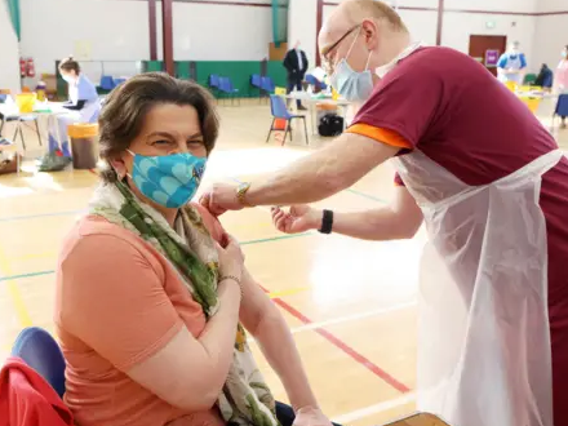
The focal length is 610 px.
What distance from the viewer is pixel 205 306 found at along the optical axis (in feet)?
4.42

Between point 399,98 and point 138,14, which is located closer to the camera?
point 399,98

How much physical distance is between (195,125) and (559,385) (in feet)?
3.83

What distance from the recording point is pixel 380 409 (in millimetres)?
2688

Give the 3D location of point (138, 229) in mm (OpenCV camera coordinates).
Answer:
(-312, 35, 1302)

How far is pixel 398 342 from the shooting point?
11.0 feet

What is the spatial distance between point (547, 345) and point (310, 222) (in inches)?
31.3

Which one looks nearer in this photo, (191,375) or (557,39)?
(191,375)

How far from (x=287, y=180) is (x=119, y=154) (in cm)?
41

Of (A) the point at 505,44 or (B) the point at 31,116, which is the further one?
(A) the point at 505,44

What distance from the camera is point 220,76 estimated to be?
17.0m

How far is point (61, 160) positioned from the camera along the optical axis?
7.89 m

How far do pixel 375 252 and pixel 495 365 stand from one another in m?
3.24

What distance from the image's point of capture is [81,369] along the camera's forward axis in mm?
1245

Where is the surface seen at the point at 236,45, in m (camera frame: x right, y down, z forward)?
(-1.40, -4.97, 18.03)

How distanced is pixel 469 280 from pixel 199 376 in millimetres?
875

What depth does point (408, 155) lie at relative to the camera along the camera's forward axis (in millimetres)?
1613

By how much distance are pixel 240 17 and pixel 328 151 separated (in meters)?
17.4

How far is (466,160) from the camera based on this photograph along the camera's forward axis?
5.02 feet

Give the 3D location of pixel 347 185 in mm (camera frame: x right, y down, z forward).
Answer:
(153, -67, 1465)

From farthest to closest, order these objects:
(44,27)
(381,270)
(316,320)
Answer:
(44,27), (381,270), (316,320)

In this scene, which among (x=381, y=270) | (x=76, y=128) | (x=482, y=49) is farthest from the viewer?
(x=482, y=49)

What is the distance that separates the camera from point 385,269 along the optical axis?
178 inches
